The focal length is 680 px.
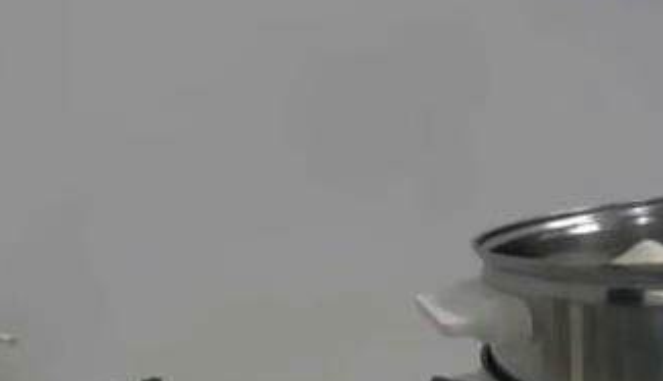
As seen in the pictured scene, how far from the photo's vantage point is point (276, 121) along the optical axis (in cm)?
68.4

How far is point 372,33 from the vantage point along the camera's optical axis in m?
0.697

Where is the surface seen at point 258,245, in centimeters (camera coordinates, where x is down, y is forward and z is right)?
(5.6, 68.3, -7.6)

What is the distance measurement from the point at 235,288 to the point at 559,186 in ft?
1.158

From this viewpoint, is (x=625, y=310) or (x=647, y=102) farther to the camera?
(x=647, y=102)

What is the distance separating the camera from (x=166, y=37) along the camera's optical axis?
66.6 centimetres

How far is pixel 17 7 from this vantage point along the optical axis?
64.4 centimetres

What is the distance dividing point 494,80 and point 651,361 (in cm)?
46.5

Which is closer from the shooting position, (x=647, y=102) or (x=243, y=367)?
(x=243, y=367)

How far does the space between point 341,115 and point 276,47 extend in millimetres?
94

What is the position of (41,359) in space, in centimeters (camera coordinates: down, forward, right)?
(17.2, 65.1, -29.7)

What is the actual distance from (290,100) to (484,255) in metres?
0.355

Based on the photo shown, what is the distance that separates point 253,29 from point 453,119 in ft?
0.729

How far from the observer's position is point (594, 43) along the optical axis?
0.732 metres

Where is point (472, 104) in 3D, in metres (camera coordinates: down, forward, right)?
(-0.086, 0.714, 0.141)

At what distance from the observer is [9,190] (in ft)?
2.113

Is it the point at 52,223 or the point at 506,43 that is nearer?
the point at 52,223

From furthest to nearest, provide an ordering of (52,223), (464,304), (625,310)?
(52,223)
(464,304)
(625,310)

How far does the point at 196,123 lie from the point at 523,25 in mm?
346

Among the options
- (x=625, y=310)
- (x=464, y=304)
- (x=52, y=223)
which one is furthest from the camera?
(x=52, y=223)

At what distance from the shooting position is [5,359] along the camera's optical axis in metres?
0.645

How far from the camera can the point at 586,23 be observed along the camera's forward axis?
730mm

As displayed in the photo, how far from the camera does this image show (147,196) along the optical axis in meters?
0.665
